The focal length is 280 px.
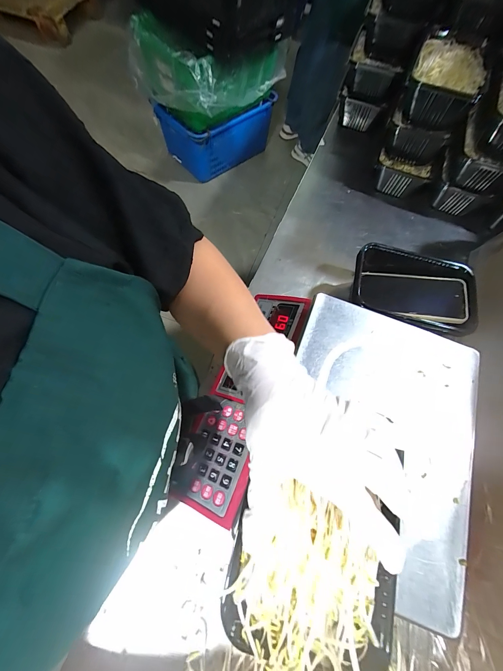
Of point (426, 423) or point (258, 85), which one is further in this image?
point (258, 85)

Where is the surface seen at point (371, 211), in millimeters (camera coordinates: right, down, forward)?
(246, -255, 577)

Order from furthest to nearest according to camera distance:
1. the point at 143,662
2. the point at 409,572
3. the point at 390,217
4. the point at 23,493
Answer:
1. the point at 390,217
2. the point at 143,662
3. the point at 409,572
4. the point at 23,493

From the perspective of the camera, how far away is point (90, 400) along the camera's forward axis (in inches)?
6.72

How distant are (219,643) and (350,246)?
0.616 meters

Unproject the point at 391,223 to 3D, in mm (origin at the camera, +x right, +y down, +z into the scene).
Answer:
(285, -229, 572)

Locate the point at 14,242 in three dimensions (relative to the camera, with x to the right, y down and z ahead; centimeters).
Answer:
(-11.9, -4.7, 14.1)

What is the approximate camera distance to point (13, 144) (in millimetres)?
142

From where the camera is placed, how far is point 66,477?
151mm

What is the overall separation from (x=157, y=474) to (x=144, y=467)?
0.60 inches

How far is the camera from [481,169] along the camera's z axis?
1.590 feet

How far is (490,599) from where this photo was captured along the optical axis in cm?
26.1

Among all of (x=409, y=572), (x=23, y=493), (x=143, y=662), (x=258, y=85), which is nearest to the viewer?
(x=23, y=493)

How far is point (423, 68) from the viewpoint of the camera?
1.425 feet

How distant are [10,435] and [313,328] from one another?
301 mm

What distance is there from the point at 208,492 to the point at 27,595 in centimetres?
18.6

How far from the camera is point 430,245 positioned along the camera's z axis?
563 millimetres

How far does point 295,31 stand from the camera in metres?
1.766

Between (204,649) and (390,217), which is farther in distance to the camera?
(390,217)

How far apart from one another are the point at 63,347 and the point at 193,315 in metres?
0.121

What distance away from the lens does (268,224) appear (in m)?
1.567

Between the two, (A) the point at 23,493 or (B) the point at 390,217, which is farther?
(B) the point at 390,217

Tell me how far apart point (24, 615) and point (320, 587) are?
181 mm
